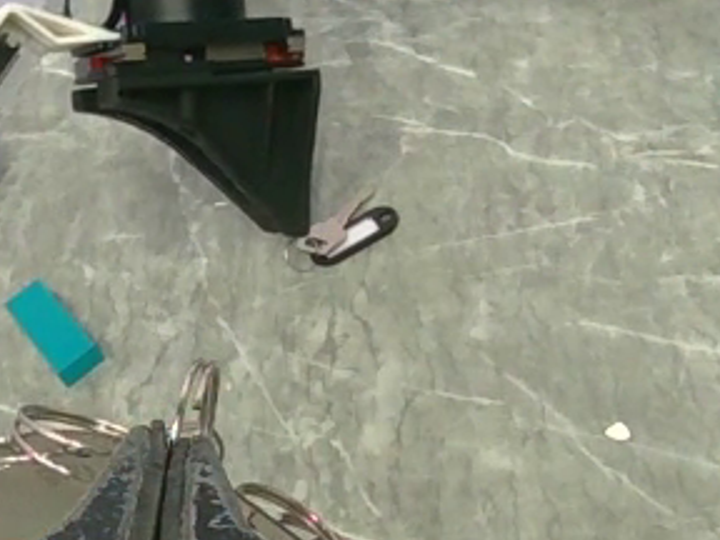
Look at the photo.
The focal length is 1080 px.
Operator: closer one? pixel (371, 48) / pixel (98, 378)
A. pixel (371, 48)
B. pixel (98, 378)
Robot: B.
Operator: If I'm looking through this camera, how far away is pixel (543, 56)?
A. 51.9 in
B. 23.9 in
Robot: B.
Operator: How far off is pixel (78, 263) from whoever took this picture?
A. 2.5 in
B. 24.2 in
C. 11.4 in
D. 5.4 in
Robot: B.
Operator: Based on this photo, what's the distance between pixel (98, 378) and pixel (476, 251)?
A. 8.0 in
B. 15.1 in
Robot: A.
